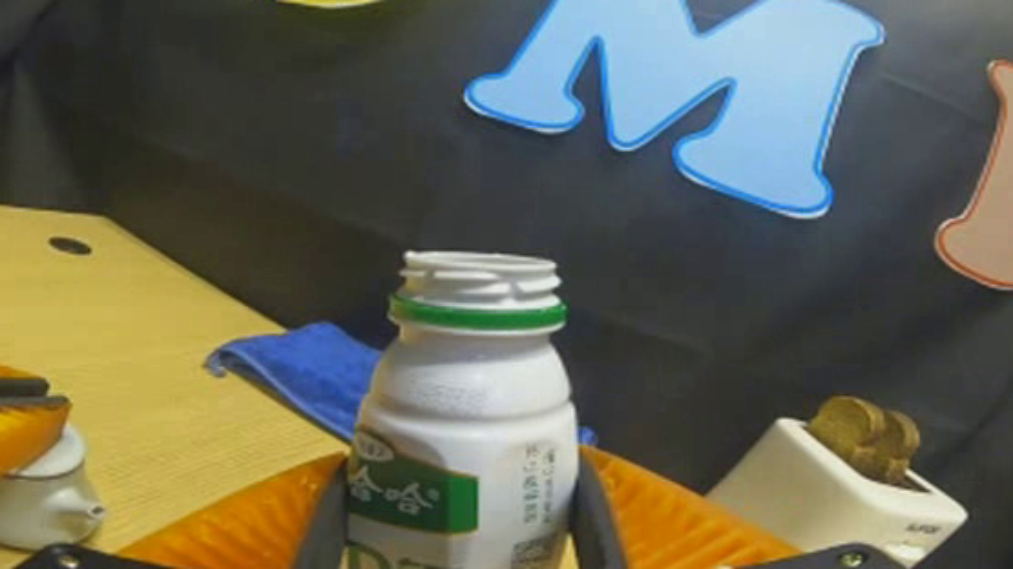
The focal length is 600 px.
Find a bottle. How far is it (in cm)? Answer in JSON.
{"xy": [464, 455], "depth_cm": 11.7}
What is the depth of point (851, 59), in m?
0.42
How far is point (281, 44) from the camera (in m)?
0.68
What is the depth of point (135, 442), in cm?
31.9
